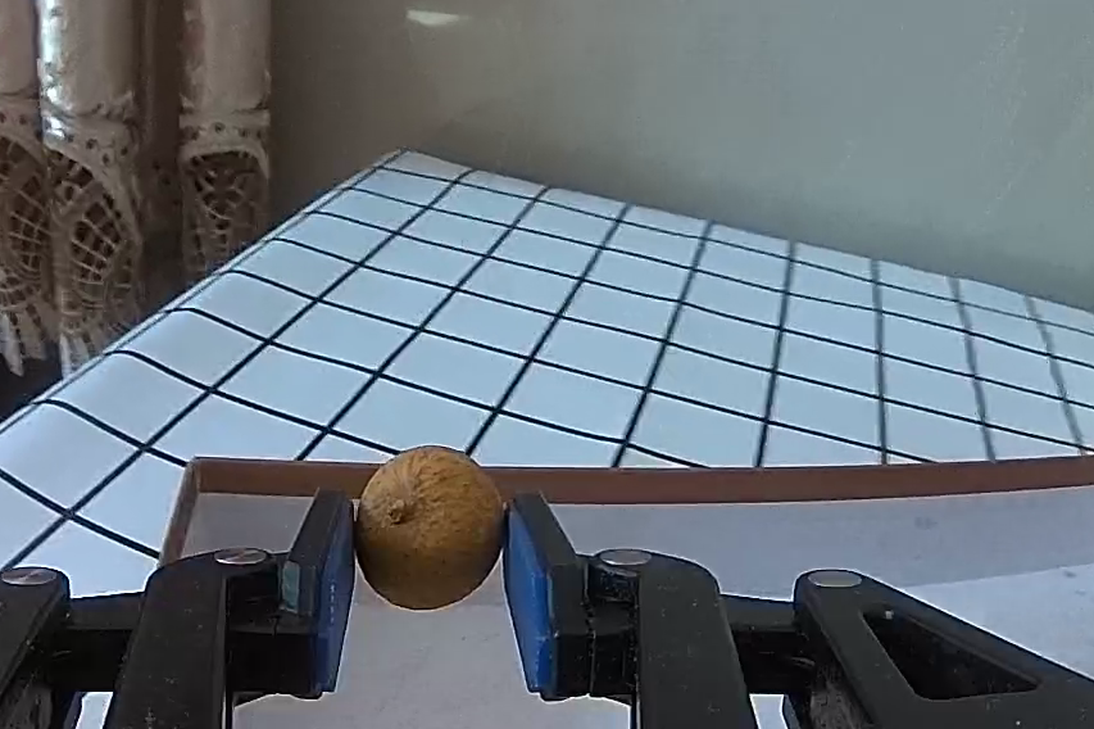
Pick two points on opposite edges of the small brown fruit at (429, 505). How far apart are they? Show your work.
Real size ≈ 2.4 cm
Endpoints: (429, 447), (429, 608)
Apparent size = 608 - 447 = 161 px
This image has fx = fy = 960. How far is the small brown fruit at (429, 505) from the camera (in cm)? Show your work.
Depth = focal length * real size / apparent size = 960 * 2.4 / 161 = 14.3 cm
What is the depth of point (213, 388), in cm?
34.4
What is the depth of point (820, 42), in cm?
49.0
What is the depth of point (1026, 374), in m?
0.387
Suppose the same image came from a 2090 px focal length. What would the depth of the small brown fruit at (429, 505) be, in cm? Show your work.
Depth = focal length * real size / apparent size = 2090 * 2.4 / 161 = 31.2 cm
